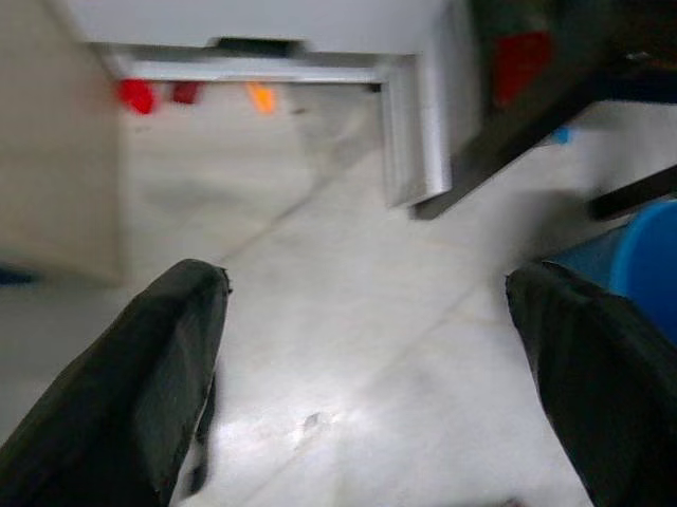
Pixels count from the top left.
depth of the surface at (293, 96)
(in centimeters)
65.2 cm
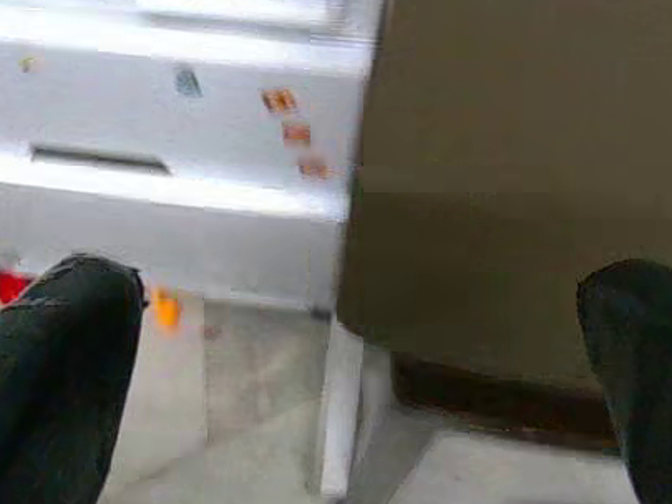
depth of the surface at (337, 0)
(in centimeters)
41.3 cm
